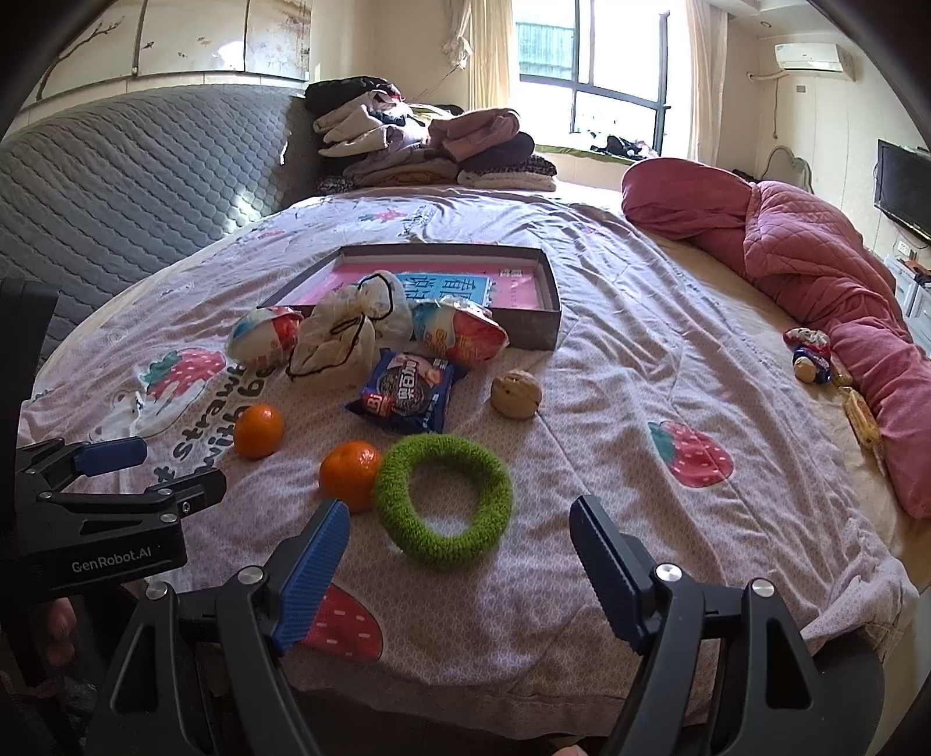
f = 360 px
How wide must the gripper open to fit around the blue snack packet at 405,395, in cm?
approx. 5.6 cm
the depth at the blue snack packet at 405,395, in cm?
approx. 23.0 cm
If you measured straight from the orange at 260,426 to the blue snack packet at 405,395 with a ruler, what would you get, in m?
approx. 0.101 m
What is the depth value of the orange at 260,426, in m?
approx. 0.208 m
